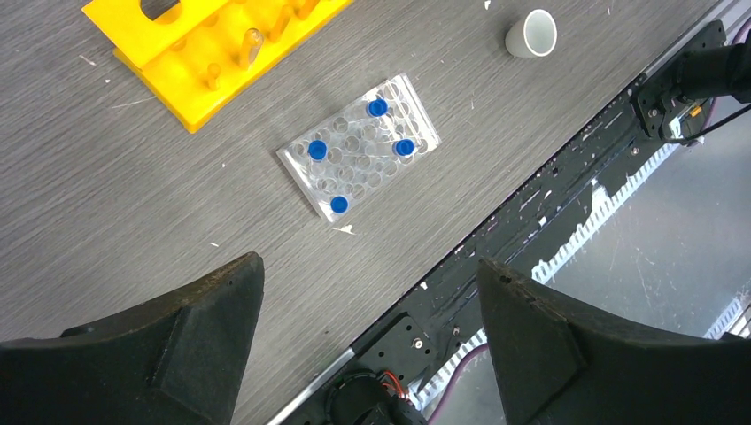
Prompt: Looking at this frame, how far are the fingertips from the yellow tube rack at column 199, row 52 (millimeters)?
Response: 244 mm

